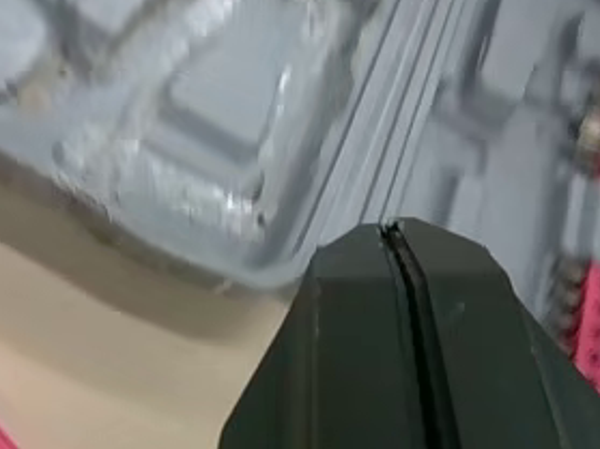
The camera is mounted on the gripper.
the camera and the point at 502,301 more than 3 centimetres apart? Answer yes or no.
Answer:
Yes.
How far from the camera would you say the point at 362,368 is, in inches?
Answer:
The depth is 2.6 inches.
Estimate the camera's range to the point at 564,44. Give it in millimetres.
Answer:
287 millimetres from the camera.
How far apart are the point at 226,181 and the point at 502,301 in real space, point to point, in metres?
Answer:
Just about 0.149 metres.
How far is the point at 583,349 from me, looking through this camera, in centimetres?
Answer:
Somewhere near 22.6 centimetres.
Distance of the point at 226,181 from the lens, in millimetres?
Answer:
The depth is 217 millimetres.
